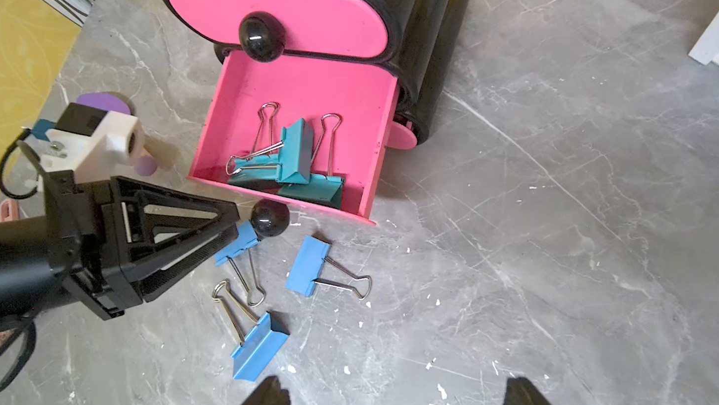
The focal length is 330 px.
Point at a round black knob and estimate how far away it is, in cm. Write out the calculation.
Location: (262, 31)
Edge pixels: (239, 37), (285, 37)
Size in pixels = 285 - 239 = 46 px
Actual size ≈ 3.0 cm
Distance = focal length · actual size / size in pixels = 330 · 3.0 / 46 = 21.5 cm
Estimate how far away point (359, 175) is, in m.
0.283
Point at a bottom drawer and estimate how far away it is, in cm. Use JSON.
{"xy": [315, 86], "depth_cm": 31.2}
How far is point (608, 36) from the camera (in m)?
0.346
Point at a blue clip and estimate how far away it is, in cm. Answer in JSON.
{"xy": [305, 279], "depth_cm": 32.7}
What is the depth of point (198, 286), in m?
0.364
